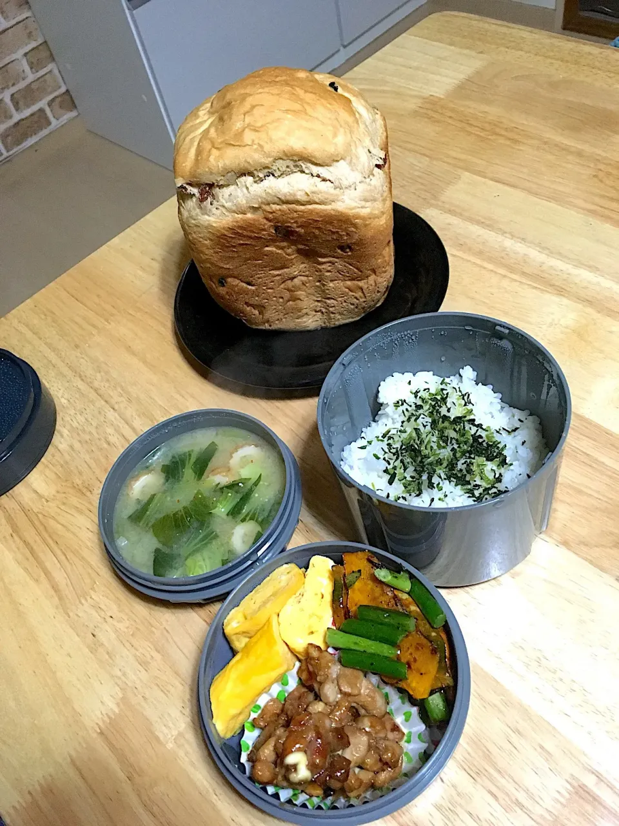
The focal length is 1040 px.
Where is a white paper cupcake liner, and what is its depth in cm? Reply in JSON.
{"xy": [396, 708], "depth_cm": 46.6}
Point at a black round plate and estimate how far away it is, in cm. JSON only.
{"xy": [310, 344], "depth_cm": 60.2}
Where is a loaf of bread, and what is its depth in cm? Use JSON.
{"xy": [288, 198], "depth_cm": 55.5}
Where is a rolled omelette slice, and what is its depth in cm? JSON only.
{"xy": [249, 676], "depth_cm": 46.5}
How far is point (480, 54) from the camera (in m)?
0.76
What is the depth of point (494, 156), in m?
0.69
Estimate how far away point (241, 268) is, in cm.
59.4
